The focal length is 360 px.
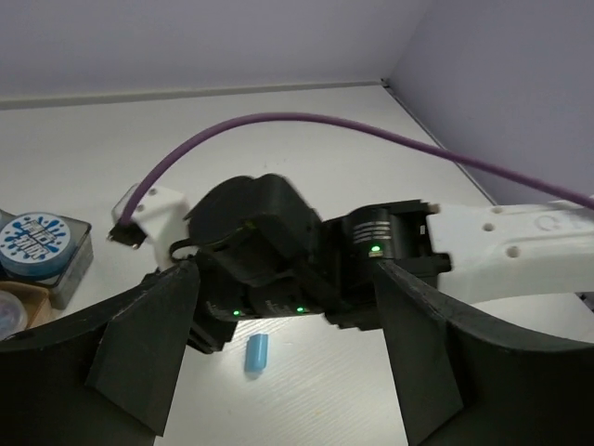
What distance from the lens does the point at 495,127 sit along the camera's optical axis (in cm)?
79.8

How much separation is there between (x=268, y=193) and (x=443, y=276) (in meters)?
0.117

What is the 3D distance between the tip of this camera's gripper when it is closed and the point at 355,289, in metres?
0.102

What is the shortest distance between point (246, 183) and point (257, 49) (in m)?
0.573

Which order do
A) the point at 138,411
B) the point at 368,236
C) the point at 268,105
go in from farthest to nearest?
the point at 268,105 → the point at 368,236 → the point at 138,411

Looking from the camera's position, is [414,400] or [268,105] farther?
[268,105]

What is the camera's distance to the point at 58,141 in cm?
50.7

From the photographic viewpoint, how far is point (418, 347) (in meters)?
0.097

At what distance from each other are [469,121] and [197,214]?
0.802 metres

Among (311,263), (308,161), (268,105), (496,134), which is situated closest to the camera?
(311,263)

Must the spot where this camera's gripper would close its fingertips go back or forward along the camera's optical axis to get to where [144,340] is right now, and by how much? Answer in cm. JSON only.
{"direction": "back", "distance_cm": 5.1}

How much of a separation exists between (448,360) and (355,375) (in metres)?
0.407

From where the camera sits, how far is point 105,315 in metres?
0.088

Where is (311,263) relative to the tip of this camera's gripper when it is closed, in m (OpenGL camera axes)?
(0.013, -0.005, -0.076)

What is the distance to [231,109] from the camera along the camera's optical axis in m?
0.676

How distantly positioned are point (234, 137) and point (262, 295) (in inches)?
16.97

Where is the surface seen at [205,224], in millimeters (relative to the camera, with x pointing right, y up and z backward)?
(-58, 2, -223)

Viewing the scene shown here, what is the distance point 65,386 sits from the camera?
0.066 metres

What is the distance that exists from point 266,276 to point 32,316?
0.801 feet

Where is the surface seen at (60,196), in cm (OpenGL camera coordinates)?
(-30.6, 4.1, -46.1)

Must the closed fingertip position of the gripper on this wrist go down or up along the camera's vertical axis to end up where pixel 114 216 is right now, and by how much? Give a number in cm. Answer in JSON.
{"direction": "up", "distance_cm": 2.5}

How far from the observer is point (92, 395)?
0.074 meters

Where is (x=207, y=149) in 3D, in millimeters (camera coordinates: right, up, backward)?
(-151, 130, -595)

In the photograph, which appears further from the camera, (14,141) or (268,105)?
(268,105)

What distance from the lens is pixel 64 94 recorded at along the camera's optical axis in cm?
57.9

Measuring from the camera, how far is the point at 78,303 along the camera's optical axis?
1.296 ft

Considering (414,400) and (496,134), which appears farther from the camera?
(496,134)
